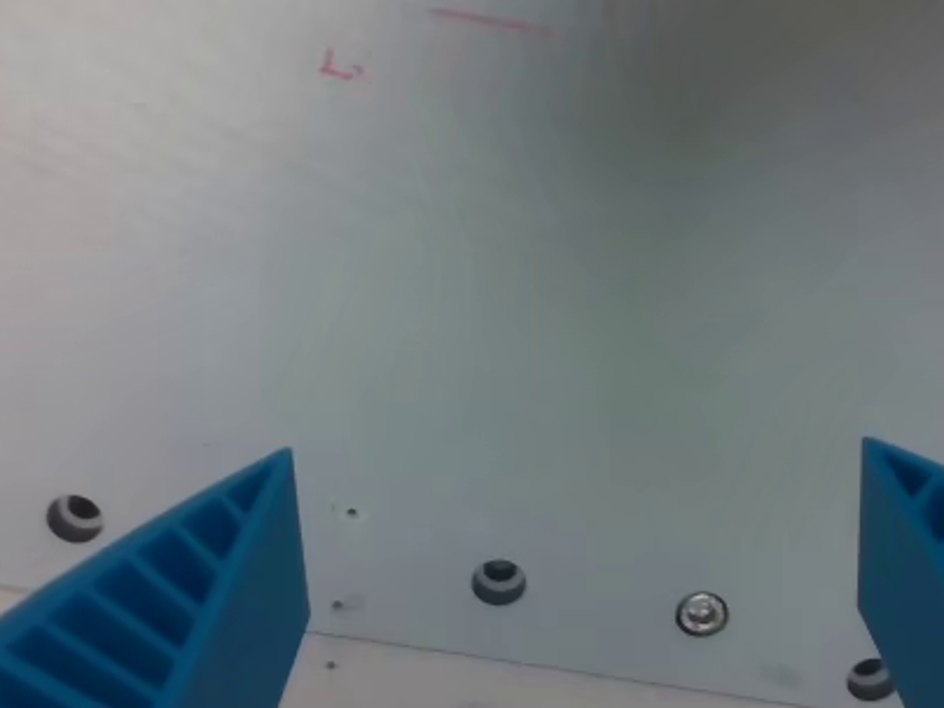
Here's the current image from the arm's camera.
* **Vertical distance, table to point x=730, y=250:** 0.000 m
